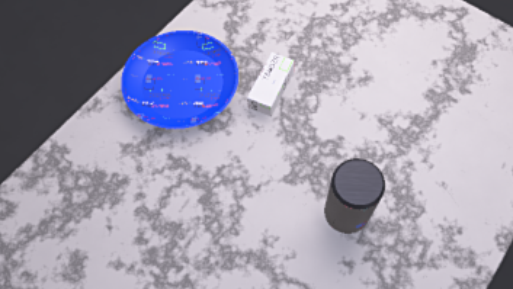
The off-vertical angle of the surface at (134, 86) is 55 deg.
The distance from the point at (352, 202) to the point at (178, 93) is 35.1 centimetres.
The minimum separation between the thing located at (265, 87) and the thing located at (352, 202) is 15.8 centimetres.
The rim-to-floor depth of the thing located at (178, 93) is 1.8 centimetres.
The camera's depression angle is 64 deg.
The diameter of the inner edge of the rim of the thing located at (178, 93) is 17.2 centimetres.
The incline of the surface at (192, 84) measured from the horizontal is 0 deg.
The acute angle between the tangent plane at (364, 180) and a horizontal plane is 0 deg.
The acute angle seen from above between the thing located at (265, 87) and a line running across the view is 65 deg.
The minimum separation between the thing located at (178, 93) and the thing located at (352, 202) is 20.6 centimetres.
